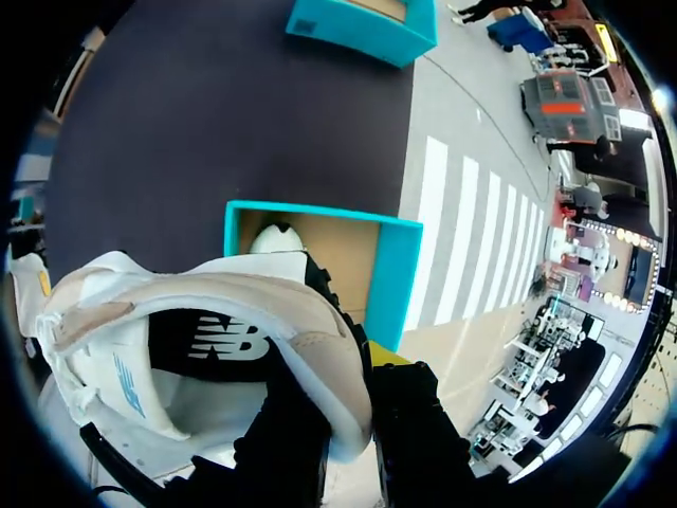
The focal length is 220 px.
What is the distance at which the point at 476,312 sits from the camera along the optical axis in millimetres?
2150

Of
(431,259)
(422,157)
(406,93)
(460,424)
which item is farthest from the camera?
(460,424)

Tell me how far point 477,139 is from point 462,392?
3374 mm

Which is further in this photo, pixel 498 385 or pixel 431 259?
pixel 498 385

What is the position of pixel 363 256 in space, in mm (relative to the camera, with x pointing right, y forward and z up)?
(21, 479, 8)

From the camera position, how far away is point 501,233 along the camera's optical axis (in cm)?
201.7

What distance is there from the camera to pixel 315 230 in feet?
1.391

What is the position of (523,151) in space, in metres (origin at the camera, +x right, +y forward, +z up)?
(2.148, 1.962, 1.376)

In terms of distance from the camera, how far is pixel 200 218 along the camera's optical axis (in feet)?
1.084

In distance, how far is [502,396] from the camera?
327.9cm

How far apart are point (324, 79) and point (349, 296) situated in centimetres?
47.9

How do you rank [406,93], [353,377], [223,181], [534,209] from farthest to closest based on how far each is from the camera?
[534,209] → [406,93] → [223,181] → [353,377]

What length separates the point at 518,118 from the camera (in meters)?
1.816

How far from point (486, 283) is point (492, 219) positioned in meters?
0.681

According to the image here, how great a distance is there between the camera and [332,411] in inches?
2.47

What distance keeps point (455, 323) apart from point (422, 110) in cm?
192.9

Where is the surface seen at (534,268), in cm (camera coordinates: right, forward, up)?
(296.6, 276.3, -12.7)

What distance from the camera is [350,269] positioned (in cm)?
47.5

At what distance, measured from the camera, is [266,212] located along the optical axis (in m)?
0.378

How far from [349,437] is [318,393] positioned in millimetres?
22

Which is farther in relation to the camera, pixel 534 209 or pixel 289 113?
pixel 534 209

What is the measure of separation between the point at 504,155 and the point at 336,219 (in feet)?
7.756
